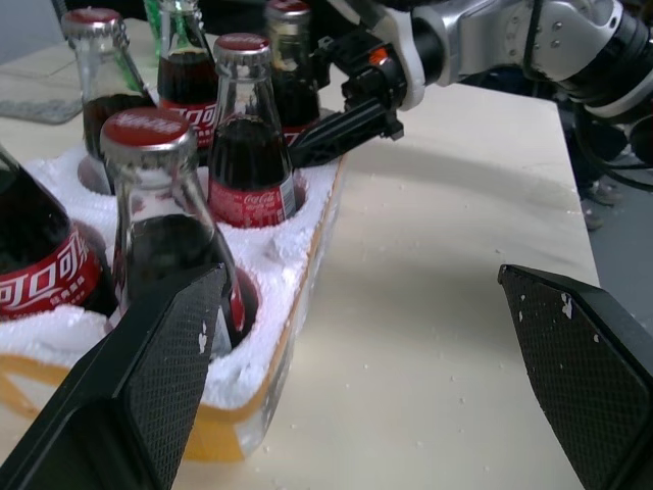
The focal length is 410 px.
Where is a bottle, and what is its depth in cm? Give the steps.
Position in the image: (250, 174)
Edge pixels: (252, 34), (252, 227)
Size in pixels = 227 − 34 = 193 px
True size ≈ 10.0 cm
Depth = focal length × true size ÷ size in pixels = 410 × 10.0 ÷ 193 = 21.2 cm
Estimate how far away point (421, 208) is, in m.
0.402
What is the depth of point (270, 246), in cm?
21.2
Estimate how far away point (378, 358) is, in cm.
27.4
